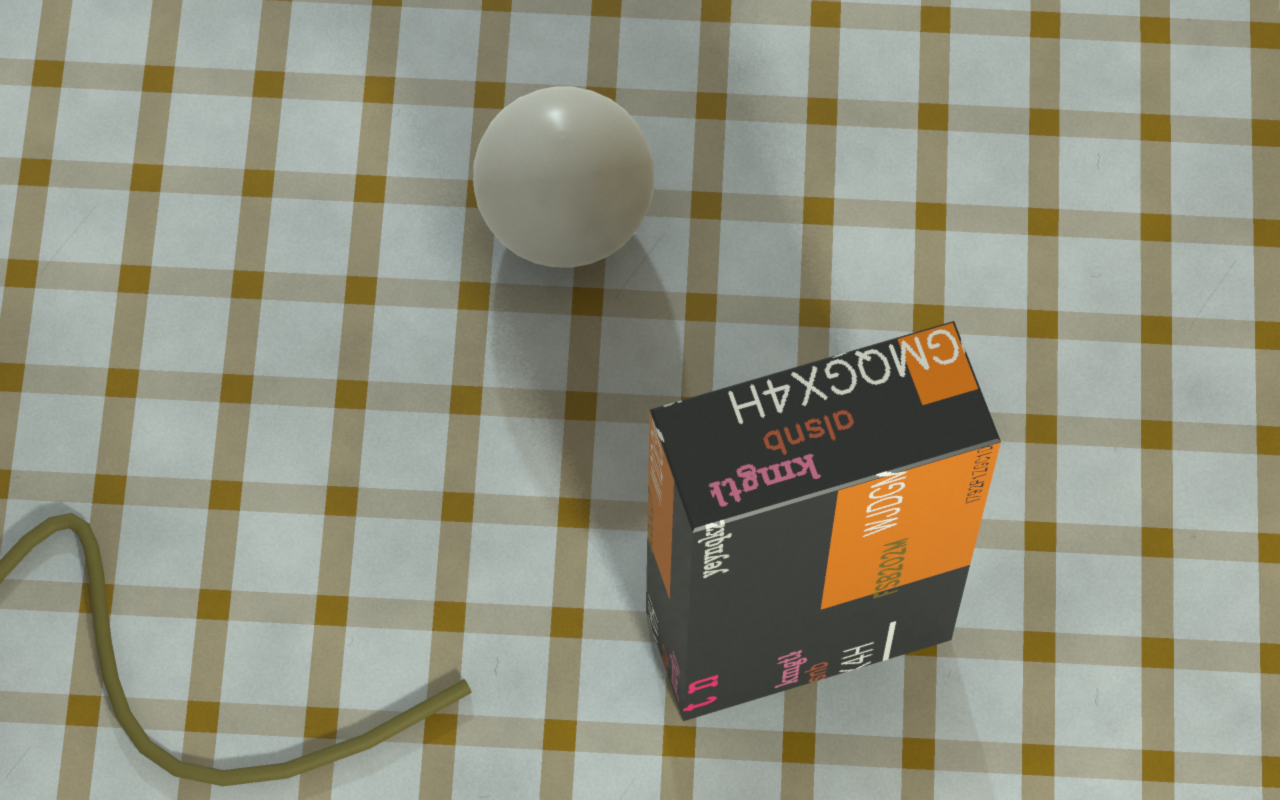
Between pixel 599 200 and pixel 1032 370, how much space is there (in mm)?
149

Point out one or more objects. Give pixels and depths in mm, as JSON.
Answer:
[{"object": "ball", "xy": [563, 177], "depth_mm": 1112}]

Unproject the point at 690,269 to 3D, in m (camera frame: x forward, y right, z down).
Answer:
(1.159, 0.016, -0.042)

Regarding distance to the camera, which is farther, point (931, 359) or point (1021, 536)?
point (1021, 536)

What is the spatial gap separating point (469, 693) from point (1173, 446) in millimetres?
233

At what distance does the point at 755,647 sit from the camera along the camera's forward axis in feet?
3.466

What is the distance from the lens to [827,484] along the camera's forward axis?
0.959 m

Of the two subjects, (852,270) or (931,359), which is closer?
(931,359)

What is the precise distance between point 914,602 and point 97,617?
0.249 metres

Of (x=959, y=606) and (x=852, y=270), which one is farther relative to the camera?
(x=852, y=270)

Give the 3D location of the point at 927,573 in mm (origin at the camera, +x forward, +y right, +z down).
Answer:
(1045, 82, 50)

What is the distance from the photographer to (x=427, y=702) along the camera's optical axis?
1.097 metres

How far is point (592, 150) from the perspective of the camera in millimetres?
1114

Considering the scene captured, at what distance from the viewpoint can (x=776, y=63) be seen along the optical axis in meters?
1.189

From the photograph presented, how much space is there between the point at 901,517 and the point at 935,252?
18.7cm

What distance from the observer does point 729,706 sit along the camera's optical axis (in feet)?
3.608

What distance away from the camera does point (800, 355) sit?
3.765 feet

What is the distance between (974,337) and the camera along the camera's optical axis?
1.150 metres
